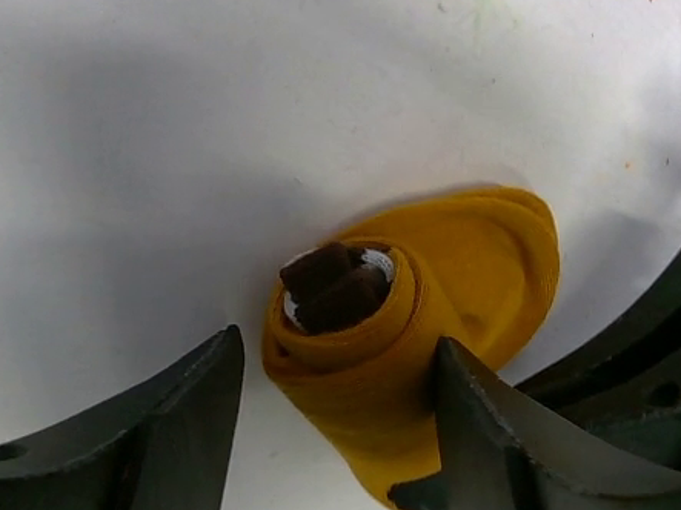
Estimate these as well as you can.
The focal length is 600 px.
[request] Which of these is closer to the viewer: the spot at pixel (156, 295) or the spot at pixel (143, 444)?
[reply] The spot at pixel (143, 444)
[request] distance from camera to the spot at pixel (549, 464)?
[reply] 2.8 inches
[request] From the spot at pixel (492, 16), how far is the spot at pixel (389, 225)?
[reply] 2.3 inches
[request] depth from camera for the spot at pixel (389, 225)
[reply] 6.4 inches
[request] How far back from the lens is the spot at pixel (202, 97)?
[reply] 5.1 inches
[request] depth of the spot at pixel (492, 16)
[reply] 6.1 inches
